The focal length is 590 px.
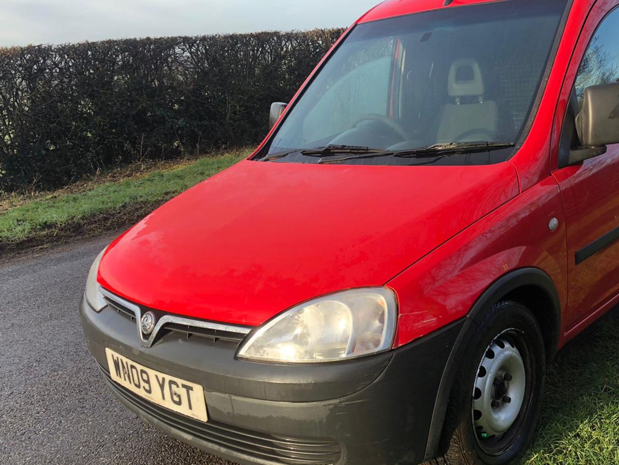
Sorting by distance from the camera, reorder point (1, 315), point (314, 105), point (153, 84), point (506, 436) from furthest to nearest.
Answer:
point (153, 84)
point (1, 315)
point (314, 105)
point (506, 436)

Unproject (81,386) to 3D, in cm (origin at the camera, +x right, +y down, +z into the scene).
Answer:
(-130, 88, 345)

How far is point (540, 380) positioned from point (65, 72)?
934cm

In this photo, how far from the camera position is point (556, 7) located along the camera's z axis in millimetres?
2658

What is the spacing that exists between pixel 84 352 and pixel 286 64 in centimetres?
983

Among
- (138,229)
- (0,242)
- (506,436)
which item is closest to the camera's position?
(506,436)

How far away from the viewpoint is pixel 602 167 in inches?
102

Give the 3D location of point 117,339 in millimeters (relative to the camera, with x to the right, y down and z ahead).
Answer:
(-719, 403, 2263)

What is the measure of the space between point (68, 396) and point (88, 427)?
40 cm

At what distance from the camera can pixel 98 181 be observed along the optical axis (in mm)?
9895

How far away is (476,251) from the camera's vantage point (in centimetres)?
205

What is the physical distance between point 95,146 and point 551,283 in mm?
9295

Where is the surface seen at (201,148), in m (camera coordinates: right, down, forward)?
(-2.12, -1.65, 11.90)

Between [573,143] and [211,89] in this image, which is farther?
[211,89]

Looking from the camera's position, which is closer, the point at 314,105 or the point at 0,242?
the point at 314,105

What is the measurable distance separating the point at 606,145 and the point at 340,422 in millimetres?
1716

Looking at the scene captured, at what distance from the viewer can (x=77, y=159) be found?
1009 centimetres

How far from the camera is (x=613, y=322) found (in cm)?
350

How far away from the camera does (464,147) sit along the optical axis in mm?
2527

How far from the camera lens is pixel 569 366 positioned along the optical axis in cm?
305

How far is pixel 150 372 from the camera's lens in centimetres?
213

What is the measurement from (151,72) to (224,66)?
1.54 metres

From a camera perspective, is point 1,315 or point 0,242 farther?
point 0,242
